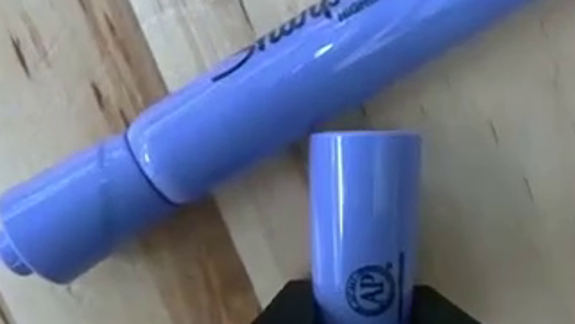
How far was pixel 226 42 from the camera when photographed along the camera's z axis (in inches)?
3.74

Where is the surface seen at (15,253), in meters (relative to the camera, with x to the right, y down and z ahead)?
(-0.040, 0.014, 0.086)

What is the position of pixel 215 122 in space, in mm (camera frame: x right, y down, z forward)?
(-10, -5, 82)

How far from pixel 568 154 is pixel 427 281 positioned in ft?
0.105

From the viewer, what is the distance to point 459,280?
0.097 metres

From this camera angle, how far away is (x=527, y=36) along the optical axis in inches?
3.72

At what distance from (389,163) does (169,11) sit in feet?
0.139

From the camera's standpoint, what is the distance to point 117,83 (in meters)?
0.096

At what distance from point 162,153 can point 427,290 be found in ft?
0.161

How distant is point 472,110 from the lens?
0.313 ft

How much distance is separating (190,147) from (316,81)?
0.020m

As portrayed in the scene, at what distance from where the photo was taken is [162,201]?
0.086 meters

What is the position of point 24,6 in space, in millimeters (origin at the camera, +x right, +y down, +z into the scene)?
(-41, -24, 95)

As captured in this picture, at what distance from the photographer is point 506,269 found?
97 mm

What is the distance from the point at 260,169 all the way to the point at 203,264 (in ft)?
0.062

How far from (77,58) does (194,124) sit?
0.088 feet

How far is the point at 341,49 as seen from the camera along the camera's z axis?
8.0cm

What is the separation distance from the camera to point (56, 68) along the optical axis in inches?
3.76
